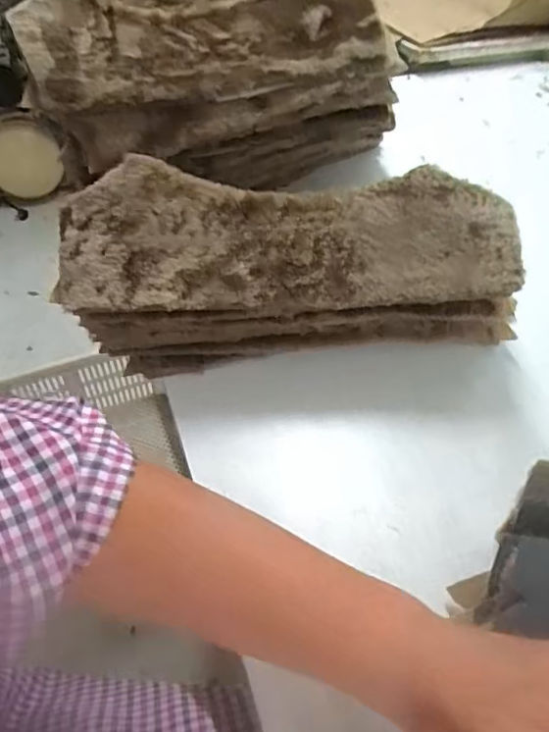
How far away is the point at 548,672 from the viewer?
22.4cm

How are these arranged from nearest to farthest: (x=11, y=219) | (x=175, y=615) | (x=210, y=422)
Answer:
(x=175, y=615) → (x=210, y=422) → (x=11, y=219)

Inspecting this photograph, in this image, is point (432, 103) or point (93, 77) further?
point (432, 103)

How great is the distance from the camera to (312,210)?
0.46m

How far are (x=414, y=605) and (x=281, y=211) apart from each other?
30.8 centimetres

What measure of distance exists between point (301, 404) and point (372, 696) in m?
0.24

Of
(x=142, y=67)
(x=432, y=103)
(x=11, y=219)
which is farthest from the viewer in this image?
(x=11, y=219)

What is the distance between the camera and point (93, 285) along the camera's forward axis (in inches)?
16.62

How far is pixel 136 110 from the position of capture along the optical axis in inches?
19.42

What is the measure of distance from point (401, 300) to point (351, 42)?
30.5 cm

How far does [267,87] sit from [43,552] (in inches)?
17.43

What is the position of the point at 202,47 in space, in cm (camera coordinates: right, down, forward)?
(-6.7, -29.4, 52.4)

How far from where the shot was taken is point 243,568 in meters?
0.28

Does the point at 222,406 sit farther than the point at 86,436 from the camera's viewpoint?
Yes

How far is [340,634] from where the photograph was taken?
255 mm

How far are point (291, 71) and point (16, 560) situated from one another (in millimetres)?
474

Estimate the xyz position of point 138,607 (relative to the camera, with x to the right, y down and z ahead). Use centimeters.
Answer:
(-7.1, 12.6, 29.5)

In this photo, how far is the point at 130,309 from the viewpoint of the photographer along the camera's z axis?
420 mm

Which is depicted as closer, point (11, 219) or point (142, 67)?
point (142, 67)

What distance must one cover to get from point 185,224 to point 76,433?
0.697ft

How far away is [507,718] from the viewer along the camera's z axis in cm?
21.5

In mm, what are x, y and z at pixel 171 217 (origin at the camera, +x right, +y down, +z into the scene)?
(-81, -116, 445)

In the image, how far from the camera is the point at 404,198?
1.512 feet
